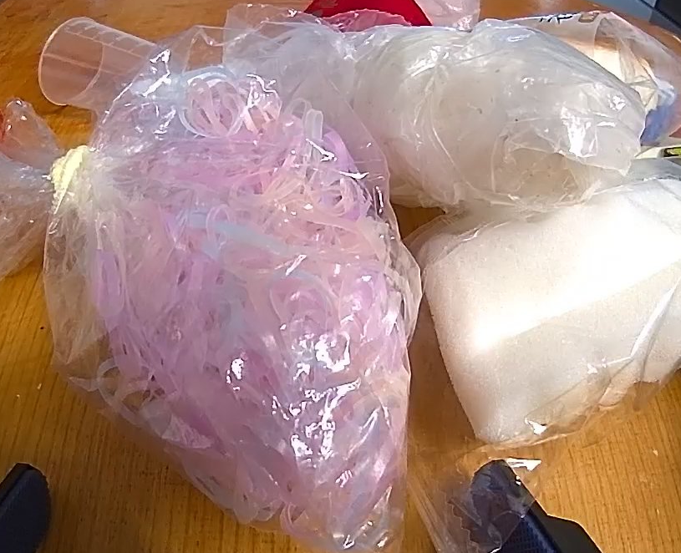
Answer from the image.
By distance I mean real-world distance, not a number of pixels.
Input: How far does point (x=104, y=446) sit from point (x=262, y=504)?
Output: Approx. 0.050 m
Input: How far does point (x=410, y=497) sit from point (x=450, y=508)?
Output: Approx. 0.010 m
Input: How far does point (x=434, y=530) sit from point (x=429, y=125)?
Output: Approx. 0.092 m
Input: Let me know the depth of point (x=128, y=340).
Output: Approx. 0.080 m
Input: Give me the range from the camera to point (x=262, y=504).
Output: Approx. 0.078 m
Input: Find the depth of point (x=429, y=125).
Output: Approx. 0.118 m
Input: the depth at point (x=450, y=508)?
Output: Approx. 0.105 m
